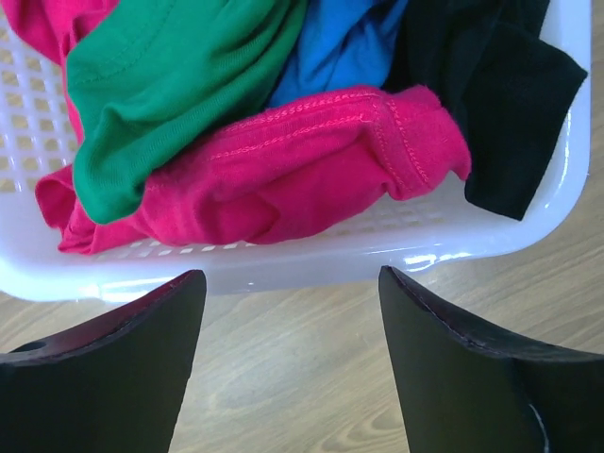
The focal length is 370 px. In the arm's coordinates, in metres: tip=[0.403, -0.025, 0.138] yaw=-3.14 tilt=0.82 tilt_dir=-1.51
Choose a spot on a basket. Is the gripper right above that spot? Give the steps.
Basket: pixel (435, 228)
Going straight down, the gripper lands at: (291, 275)
Offset right in the image ≈ 0.058 m
Offset up in the image ≈ 0.019 m
Image right, in the arm's axes = (cos(yaw), sin(yaw)) = (cos(-3.14), sin(-3.14)) = (-1.000, -0.002)
Image up, in the arm's axes = (-sin(yaw), cos(yaw)) = (0.002, -1.000)
Move = offset right × image right + offset up × image up = 0.058 × (-1.000, -0.002) + 0.019 × (0.002, -1.000) = (-0.058, -0.019) m
New position = tip + move = (0.403, -0.025) + (-0.058, -0.019) = (0.345, -0.044) m
Distance to move = √((-0.058)² + (-0.019)²) = 0.061 m
Lined up (within 0.02 m)? 0.061 ≥ 0.02, so no
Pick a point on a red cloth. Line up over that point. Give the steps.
Red cloth: pixel (51, 25)
Going straight down, the gripper lands at: (291, 275)
Offset right in the image ≈ -0.110 m
Offset up in the image ≈ 0.112 m
Image right, in the arm's axes = (cos(yaw), sin(yaw)) = (cos(-3.14), sin(-3.14)) = (-1.000, -0.002)
Image up, in the arm's axes = (-sin(yaw), cos(yaw)) = (0.002, -1.000)
Move = offset right × image right + offset up × image up = -0.110 × (-1.000, -0.002) + 0.112 × (0.002, -1.000) = (0.110, -0.112) m
New position = tip + move = (0.403, -0.025) + (0.110, -0.112) = (0.513, -0.137) m
Distance to move = √(0.110² + (-0.112)²) = 0.157 m
Lined up to begin with (within 0.02 m)? 0.157 ≥ 0.02, so no
